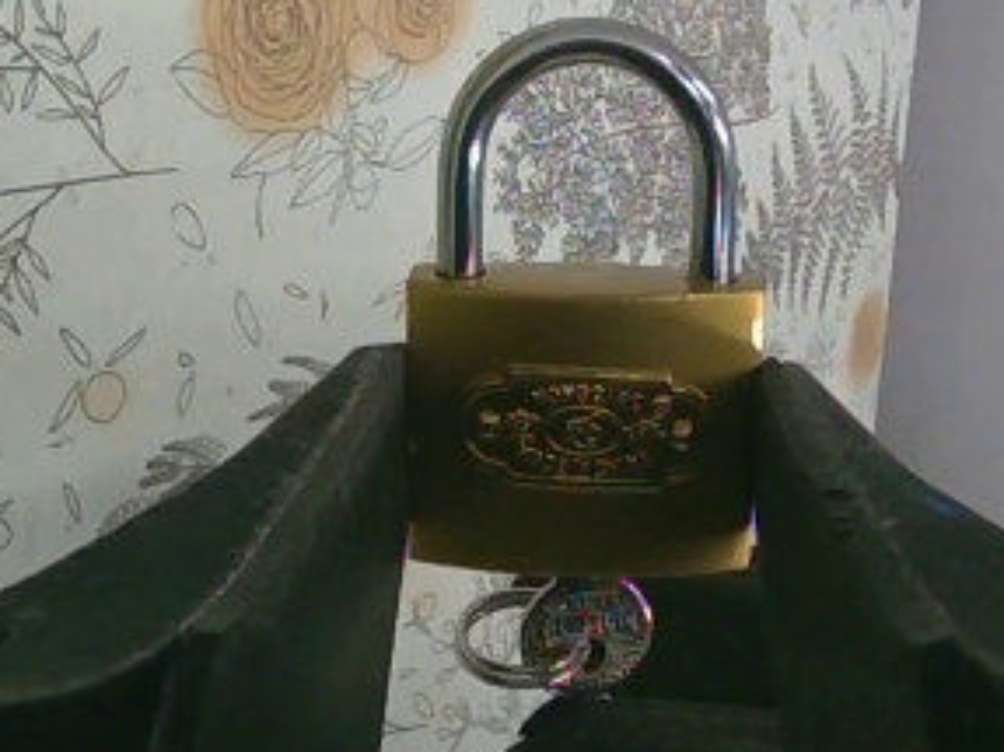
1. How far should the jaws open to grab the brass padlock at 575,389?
Maybe 36 millimetres.
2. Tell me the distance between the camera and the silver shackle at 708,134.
Looks like 139 millimetres.
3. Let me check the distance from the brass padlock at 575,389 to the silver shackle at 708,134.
Roughly 29 millimetres in a straight line.
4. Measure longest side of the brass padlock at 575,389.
I'd guess 55 millimetres.
